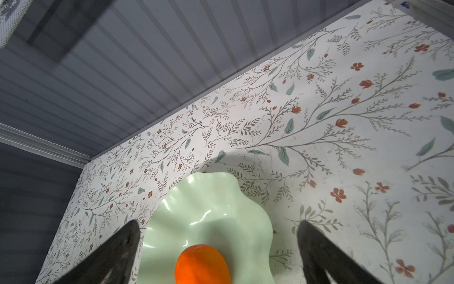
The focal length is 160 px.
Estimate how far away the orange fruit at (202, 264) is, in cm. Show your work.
True span ≈ 6.8 cm
Opposite edges: (176, 264), (226, 264)
Span in pixels = 226 - 176 = 50 px
Distance from the camera = focal length · true span / span in pixels = 160 · 6.8 / 50 = 21.8 cm
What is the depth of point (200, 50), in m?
0.420
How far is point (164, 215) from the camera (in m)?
0.287
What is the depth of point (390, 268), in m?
0.166
